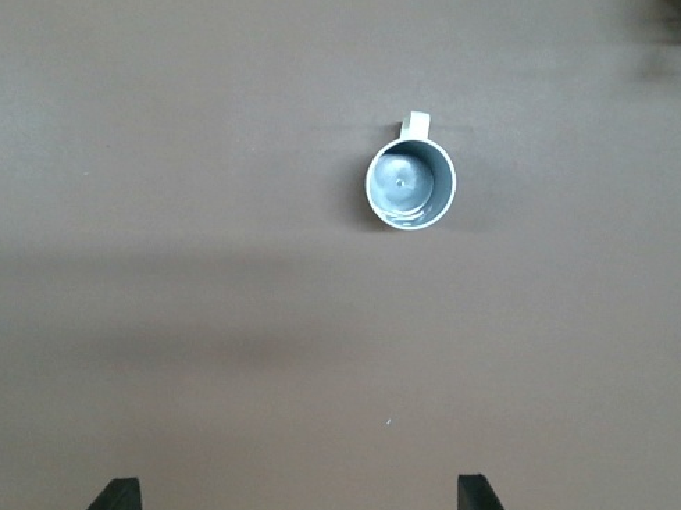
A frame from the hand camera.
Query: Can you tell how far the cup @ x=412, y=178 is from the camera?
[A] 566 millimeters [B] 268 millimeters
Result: A
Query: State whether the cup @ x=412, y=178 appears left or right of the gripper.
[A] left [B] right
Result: B
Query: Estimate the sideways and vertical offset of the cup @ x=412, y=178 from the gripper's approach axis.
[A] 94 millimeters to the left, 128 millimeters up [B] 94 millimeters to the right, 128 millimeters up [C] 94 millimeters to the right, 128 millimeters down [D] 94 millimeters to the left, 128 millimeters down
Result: B
